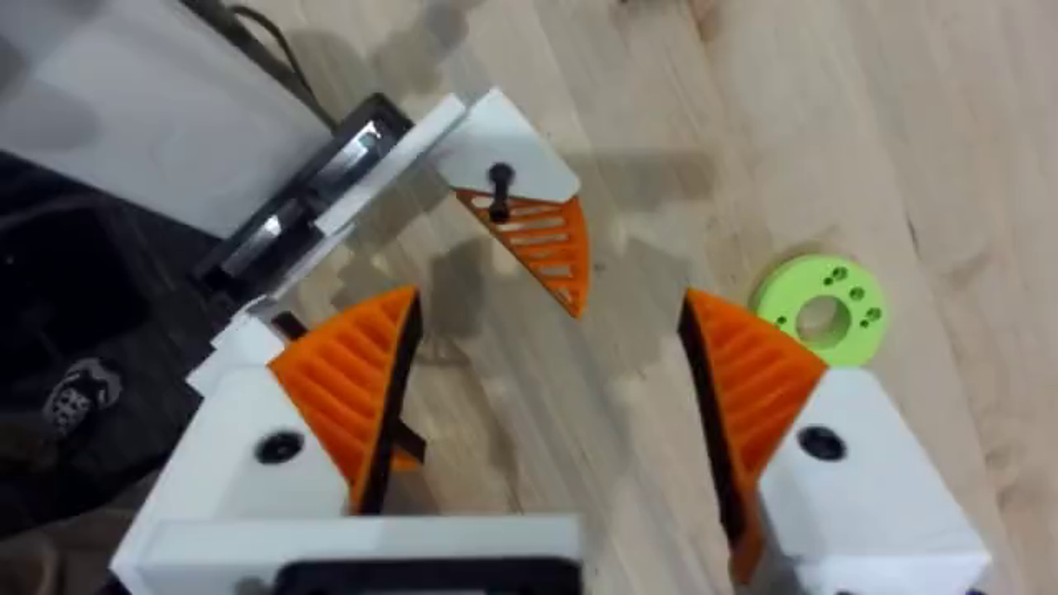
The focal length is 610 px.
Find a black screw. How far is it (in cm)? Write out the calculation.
Pixel: (498, 179)
Edge pixels: (501, 162), (501, 222)
Span in pixels = 222 - 162 = 60 px
Actual span ~ 2.3 cm
Distance from the camera = focal length * actual span / span in pixels = 610 * 2.3 / 60 = 23.4 cm
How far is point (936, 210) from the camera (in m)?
0.416
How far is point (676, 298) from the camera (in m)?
0.428
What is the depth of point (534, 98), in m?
0.400
